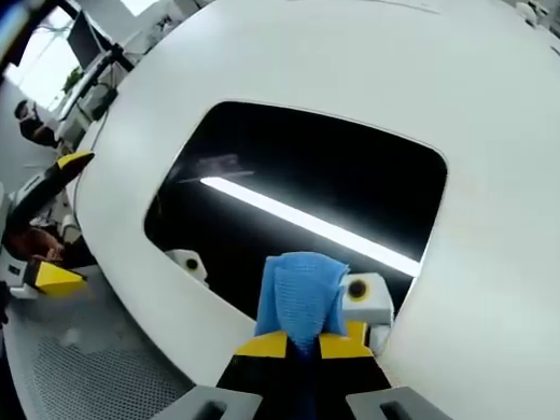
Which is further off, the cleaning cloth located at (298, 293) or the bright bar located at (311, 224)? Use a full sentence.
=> Of the pair the cleaning cloth located at (298, 293) and the bright bar located at (311, 224), the one farther out is the bright bar.
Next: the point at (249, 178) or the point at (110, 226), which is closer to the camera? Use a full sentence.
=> Between the point at (249, 178) and the point at (110, 226), the one closer to the camera is the point at (249, 178).
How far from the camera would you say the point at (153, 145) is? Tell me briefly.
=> The point at (153, 145) sits 25.2 centimetres from the camera.
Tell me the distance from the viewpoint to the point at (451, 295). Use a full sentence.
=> The camera sees the point at (451, 295) at a depth of 10.4 centimetres.
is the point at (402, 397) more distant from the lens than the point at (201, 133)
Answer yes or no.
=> No.
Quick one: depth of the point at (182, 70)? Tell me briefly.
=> The point at (182, 70) is at a depth of 31.6 centimetres.
